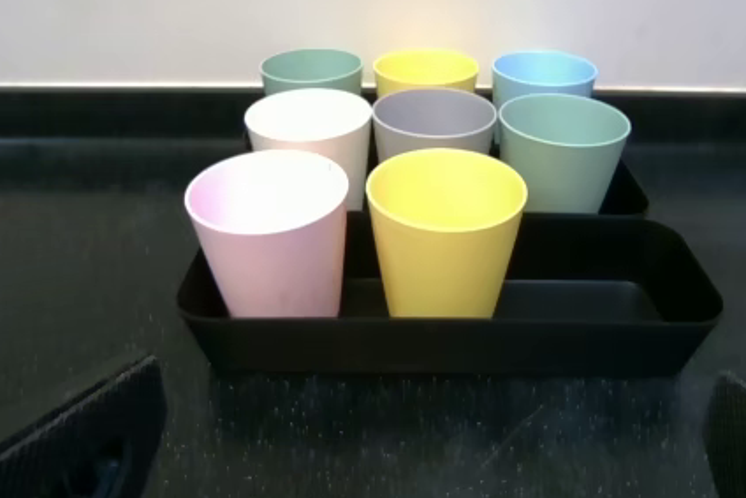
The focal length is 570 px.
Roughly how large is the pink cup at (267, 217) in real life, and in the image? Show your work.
Physical size ≈ 8.0 cm
Edge pixels: (267, 152), (267, 315)
Size in pixels = 315 - 152 = 163 px
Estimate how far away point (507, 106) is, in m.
0.345
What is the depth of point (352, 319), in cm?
25.5
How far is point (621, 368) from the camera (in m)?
0.273
